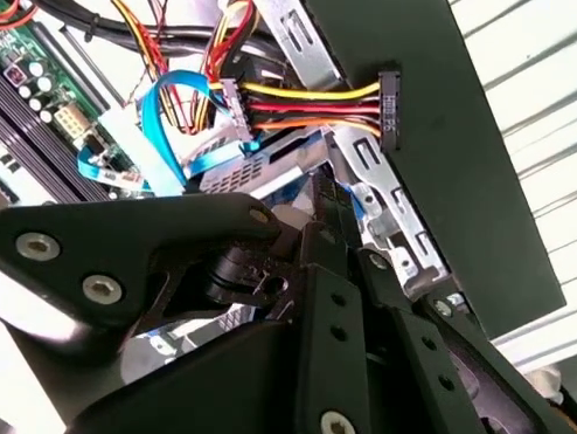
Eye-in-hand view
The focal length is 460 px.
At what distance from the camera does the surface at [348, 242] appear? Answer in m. Roughly 0.133 m from the viewpoint.
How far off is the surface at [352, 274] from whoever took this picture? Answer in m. 0.123 m from the camera.
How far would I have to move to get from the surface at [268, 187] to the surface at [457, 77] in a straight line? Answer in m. Roughly 0.084 m.
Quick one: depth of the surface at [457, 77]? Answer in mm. Roughly 146 mm from the viewpoint.
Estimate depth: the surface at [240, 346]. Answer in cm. Its depth is about 8.0 cm.
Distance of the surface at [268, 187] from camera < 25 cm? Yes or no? yes
